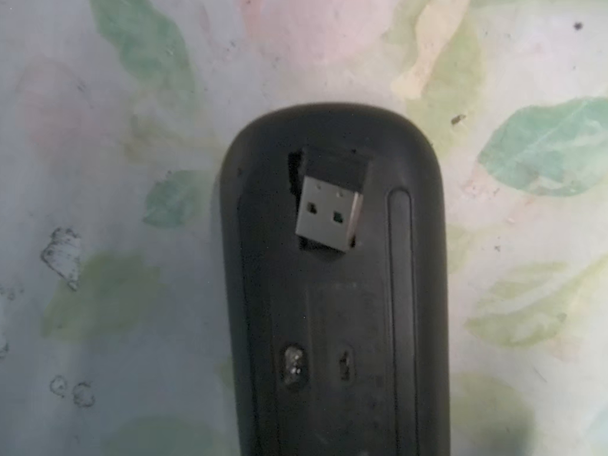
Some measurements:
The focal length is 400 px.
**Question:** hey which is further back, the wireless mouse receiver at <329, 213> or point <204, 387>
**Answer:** point <204, 387>

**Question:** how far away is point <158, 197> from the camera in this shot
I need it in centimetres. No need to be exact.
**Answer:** 13 cm

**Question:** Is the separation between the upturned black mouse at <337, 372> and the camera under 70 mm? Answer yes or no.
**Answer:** no

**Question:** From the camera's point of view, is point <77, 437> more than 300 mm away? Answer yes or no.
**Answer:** no

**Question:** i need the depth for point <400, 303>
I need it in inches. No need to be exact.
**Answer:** 3 in

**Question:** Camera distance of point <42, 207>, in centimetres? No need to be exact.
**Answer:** 14 cm

